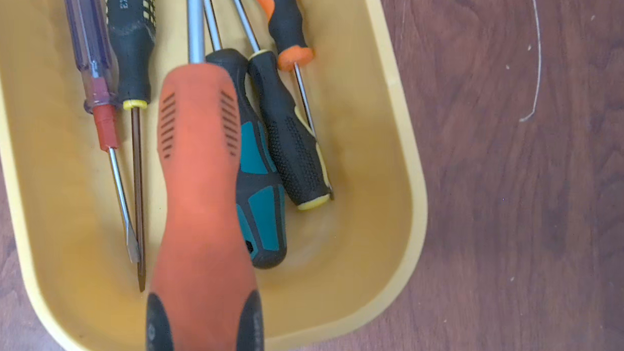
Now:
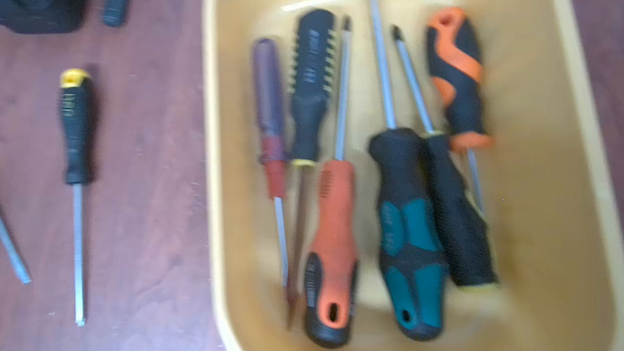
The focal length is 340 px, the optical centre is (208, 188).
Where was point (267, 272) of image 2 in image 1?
[114, 234]
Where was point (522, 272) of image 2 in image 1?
[349, 178]
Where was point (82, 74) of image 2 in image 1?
out of view
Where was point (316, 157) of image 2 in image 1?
[148, 97]
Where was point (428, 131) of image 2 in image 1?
[255, 51]
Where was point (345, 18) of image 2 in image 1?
out of view
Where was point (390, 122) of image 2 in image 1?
[216, 45]
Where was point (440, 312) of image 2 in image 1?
[280, 234]
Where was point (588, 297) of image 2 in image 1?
[392, 187]
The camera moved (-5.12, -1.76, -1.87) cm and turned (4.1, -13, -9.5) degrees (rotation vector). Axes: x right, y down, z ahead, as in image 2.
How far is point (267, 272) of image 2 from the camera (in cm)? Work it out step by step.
In image 1: (114, 234)
Lens distortion: small
With the camera's turn undone = (114, 234) rotated by (-4.1, 13, 9.5) degrees = (185, 247)
Parallax in x = 185 - 267 = -82 px
Pixels from centre = 185 - 208 = -23 px
Depth = (focal length · move right - pixels from centre · move ahead) / parallax = (340 · (-5.12) - (-23) · (-1.87)) / (-82) = (-1740.8 - 43.01) / (-82) = -1783.81 / (-82) = 21.8 cm
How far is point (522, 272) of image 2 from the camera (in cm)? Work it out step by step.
In image 1: (349, 178)
Lens distortion: small
With the camera's turn undone = (349, 178) rotated by (-4.1, 13, 9.5) degrees = (449, 236)
Parallax in x = 449 - 522 = -73 px
Pixels from centre = 449 - 208 = 241 px
Depth = (focal length · move right - pixels from centre · move ahead) / parallax = (340 · (-5.12) - 241 · (-1.87)) / (-73) = (-1740.8 - (-450.67)) / (-73) = -1290.13 / (-73) = 17.7 cm
